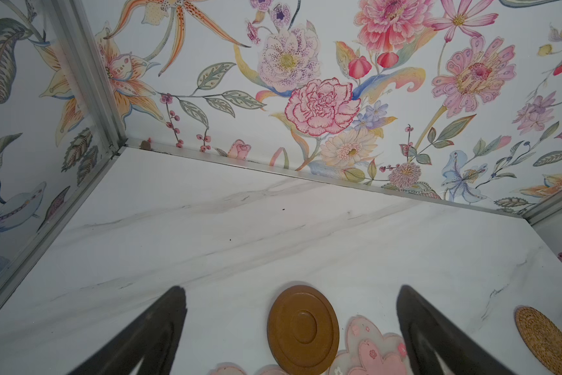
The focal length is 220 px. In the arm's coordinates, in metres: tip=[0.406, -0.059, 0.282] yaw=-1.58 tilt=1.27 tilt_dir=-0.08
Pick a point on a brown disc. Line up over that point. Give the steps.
Brown disc: pixel (302, 328)
Spot straight below the gripper: below the image
Offset right in the image: about 0.083 m
Offset up in the image: about 0.054 m
Image right, in the arm's axes = (cos(yaw), sin(yaw)) = (cos(-1.58), sin(-1.58)) = (-0.009, -1.000)
Image up, in the arm's axes = (-sin(yaw), cos(yaw)) = (1.000, -0.009)
Move = offset right * image right + offset up * image up = 0.083 * (-0.009, -1.000) + 0.054 * (1.000, -0.009) = (0.053, -0.083) m
Target = tip + move = (0.406, -0.059) + (0.053, -0.083) = (0.459, -0.142) m
Length of the move = sqrt(0.053^2 + (-0.083)^2) = 0.098 m
Lined up before moving (within 0.02 m)? 0.098 >= 0.02, so no
